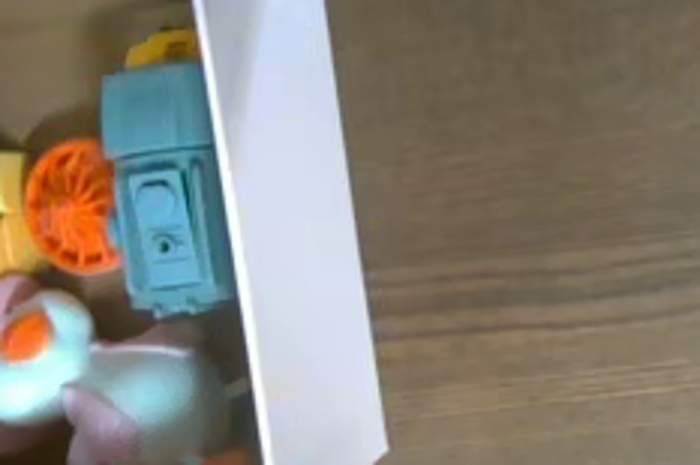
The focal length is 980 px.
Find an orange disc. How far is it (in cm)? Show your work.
Position in the image: (67, 184)
Edge pixels: (65, 143), (74, 271)
Size in pixels = sqrt((74 - 65)^2 + (271 - 143)^2) = 128 px
True size ≈ 4.9 cm
Depth = focal length * true size / size in pixels = 980 * 4.9 / 128 = 37.5 cm
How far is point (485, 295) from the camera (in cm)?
36.7
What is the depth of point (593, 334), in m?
0.360
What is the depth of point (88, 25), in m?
0.385
